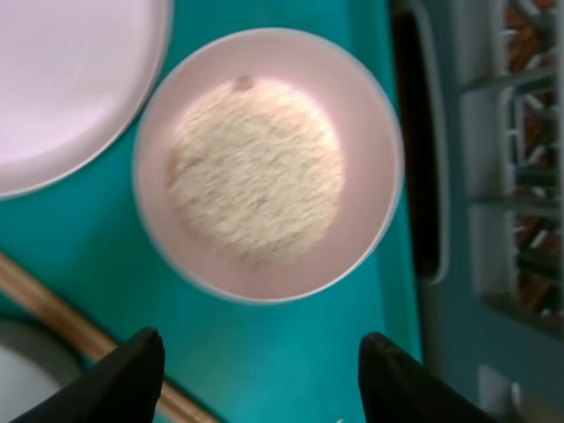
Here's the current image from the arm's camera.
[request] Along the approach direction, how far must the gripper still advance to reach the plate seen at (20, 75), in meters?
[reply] 0.12 meters.
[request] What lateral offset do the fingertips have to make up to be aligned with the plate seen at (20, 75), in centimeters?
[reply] Left 12 centimeters.
